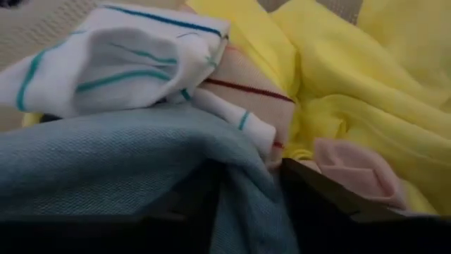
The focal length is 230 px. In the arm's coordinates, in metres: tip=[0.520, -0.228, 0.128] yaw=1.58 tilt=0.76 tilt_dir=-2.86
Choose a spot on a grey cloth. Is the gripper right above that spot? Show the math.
Grey cloth: at (171, 136)
Spot straight below the gripper: (248, 166)
Gap right in the picture ≈ -0.021 m
Gap up in the picture ≈ 0.004 m
Picture right, in the arm's axes = (cos(yaw), sin(yaw)) = (cos(1.58), sin(1.58)) = (-0.009, 1.000)
Picture up, in the arm's axes = (-sin(yaw), cos(yaw)) = (-1.000, -0.009)
Move = gap right × picture right + gap up × picture up = -0.021 × (-0.009, 1.000) + 0.004 × (-1.000, -0.009) = (-0.004, -0.021) m
New position = tip + move = (0.520, -0.228) + (-0.004, -0.021) = (0.516, -0.249) m
Length of the move = √((-0.004)² + (-0.021)²) = 0.021 m
Lined up (within 0.02 m)? 0.021 ≥ 0.02, so no
